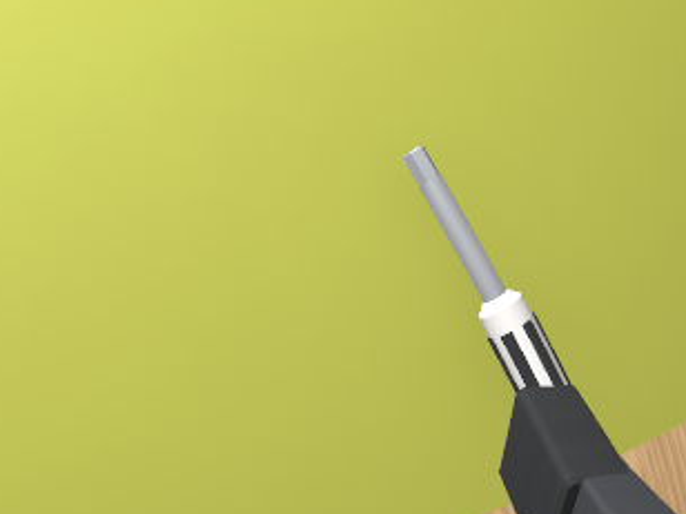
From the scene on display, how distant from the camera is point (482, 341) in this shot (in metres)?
0.223

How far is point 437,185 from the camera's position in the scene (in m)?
0.212

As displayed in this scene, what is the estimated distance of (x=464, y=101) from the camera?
227 millimetres

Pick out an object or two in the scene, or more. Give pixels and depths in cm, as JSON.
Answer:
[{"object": "screwdriver", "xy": [500, 305], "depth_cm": 21.0}]

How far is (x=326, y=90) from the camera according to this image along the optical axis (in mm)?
222

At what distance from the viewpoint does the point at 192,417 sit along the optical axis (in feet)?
0.690
